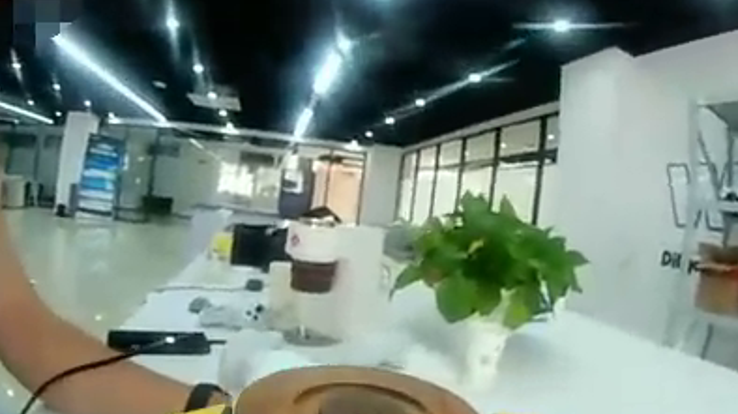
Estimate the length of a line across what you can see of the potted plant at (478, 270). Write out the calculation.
True size ~ 27.4 cm
Edges: (428, 221), (529, 320)
Apparent size = sqrt((529 - 428)**2 + (320 - 221)**2) = 141 px
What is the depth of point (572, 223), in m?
3.076
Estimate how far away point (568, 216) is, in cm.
312.9
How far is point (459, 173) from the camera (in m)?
5.410
